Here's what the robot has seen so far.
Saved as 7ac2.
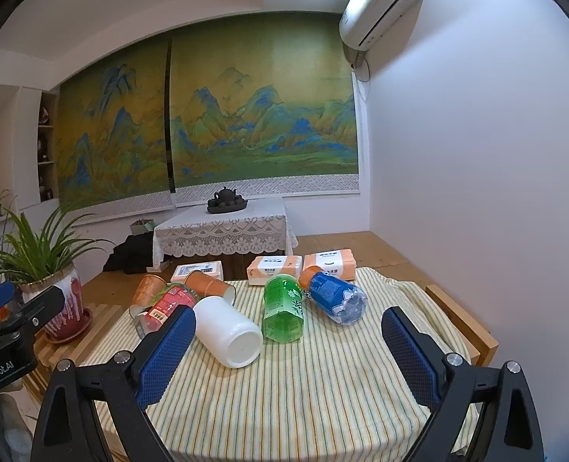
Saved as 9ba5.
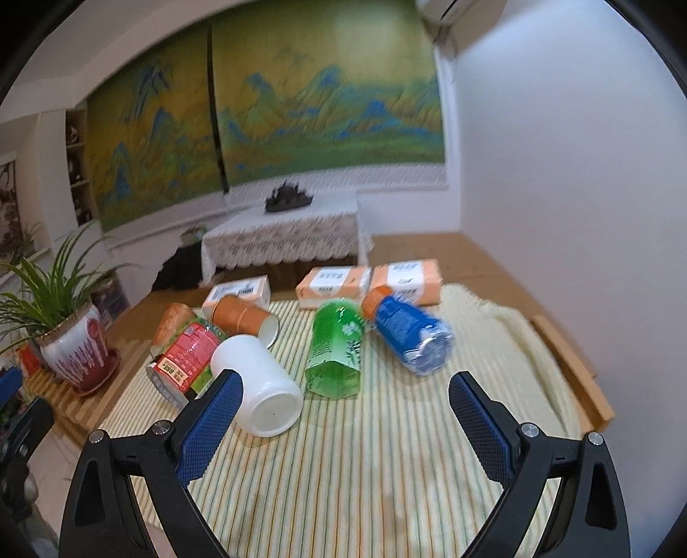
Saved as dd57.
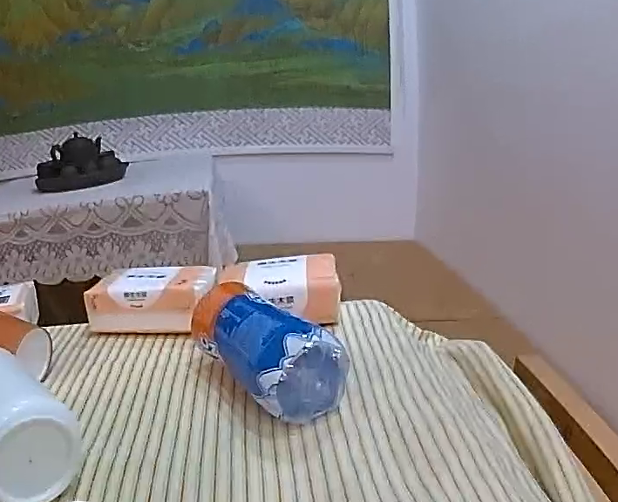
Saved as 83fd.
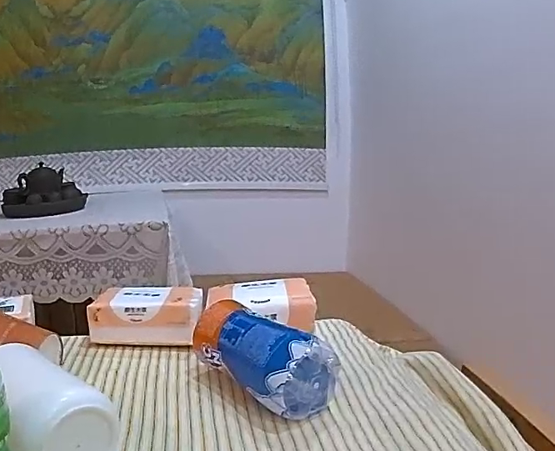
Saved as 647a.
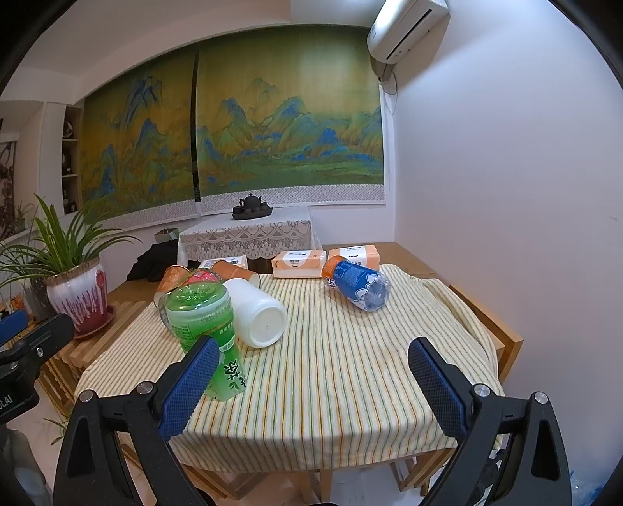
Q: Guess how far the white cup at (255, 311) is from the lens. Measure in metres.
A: 0.28
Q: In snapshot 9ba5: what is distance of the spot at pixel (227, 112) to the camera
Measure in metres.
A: 1.33
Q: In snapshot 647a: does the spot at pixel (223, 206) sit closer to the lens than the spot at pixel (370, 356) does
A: Nope
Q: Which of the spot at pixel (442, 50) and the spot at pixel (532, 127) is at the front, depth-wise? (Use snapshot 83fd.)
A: spot at pixel (532, 127)
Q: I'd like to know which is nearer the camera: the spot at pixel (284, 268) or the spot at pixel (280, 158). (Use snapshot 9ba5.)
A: spot at pixel (284, 268)
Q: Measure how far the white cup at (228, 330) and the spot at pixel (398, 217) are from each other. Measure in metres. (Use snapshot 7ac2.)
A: 1.42
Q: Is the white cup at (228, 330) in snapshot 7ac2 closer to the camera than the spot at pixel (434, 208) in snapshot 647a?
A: Yep
